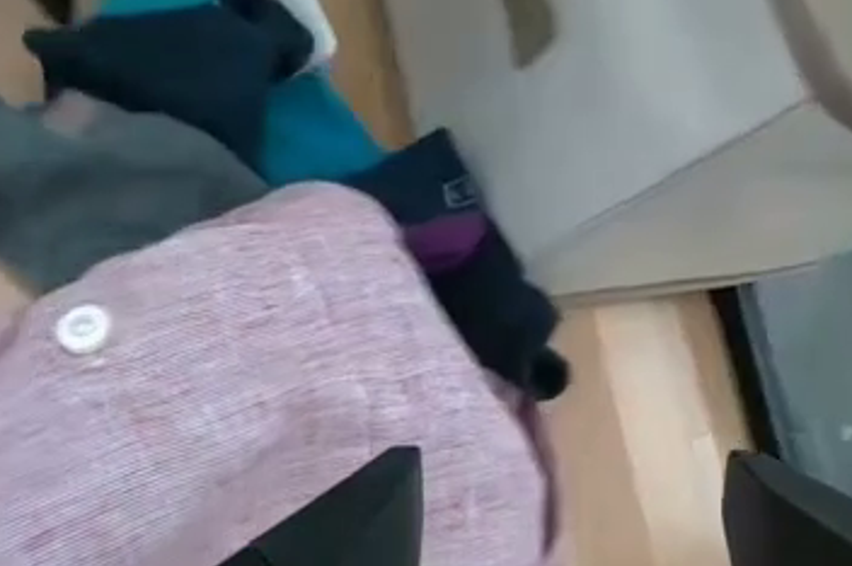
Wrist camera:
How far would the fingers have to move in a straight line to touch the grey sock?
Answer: Around 8.9 in, I'd say.
